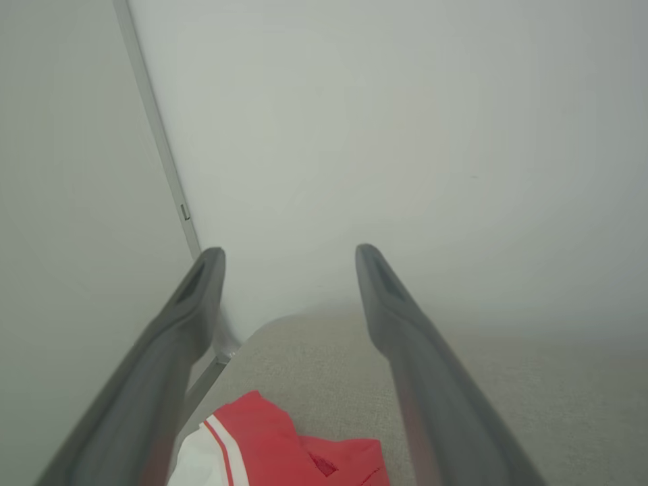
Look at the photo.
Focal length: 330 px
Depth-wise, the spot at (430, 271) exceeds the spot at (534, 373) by 22.9 cm.
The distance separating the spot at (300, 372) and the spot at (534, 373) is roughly 26.3 cm.
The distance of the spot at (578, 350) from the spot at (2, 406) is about 74.7 cm.
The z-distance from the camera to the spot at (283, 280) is 72.6 cm.
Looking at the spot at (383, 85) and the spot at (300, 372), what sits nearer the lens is the spot at (300, 372).
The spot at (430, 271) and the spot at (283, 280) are 30.8 cm apart.
